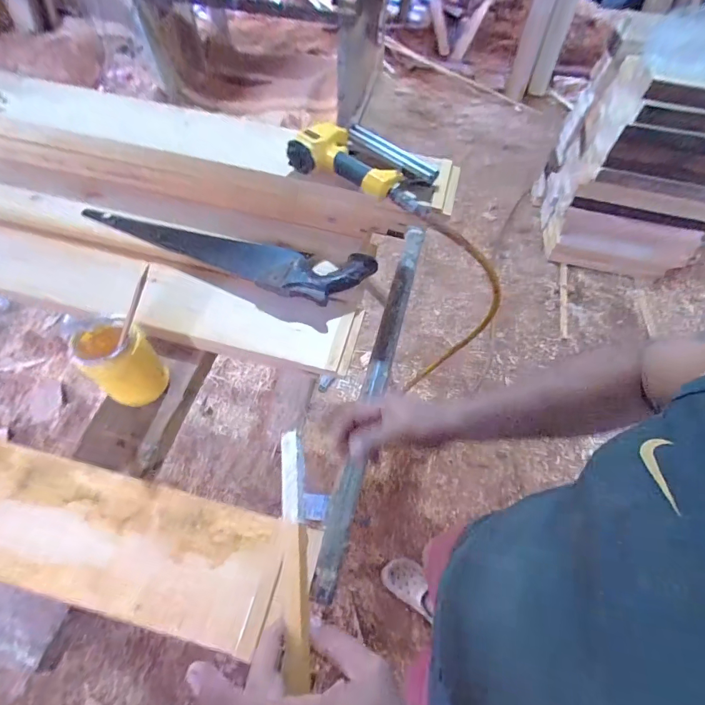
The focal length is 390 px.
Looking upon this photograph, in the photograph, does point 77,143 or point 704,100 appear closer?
point 77,143

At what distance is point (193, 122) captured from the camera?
2.783 feet

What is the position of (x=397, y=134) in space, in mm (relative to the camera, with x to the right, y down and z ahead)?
(292, -1429, 2552)

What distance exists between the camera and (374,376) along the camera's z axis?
0.775m

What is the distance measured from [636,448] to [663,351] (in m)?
1.931

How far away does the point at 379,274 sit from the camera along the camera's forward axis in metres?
1.904

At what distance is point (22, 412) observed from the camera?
58.34 inches

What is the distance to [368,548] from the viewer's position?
1.297 metres

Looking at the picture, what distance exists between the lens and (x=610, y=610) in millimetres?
211

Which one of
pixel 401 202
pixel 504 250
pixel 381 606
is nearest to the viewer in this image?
pixel 401 202

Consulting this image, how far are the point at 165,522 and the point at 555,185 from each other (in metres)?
1.986

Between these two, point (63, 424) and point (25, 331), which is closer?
point (63, 424)

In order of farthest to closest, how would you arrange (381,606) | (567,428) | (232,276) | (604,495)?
(381,606)
(232,276)
(567,428)
(604,495)

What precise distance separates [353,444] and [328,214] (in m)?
0.502

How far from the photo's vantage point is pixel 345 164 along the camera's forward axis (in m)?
0.678

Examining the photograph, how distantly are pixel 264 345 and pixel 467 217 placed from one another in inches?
70.13

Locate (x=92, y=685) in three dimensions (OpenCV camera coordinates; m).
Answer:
(-0.740, 0.949, 1.104)

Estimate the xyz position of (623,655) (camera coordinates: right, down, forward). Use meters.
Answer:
(0.137, 0.154, 0.196)

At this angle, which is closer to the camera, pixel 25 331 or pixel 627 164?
pixel 627 164

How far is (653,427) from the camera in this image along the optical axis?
0.851ft

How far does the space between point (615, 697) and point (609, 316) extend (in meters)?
1.977

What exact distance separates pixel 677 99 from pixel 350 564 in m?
1.955

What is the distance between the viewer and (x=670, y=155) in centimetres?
141.9
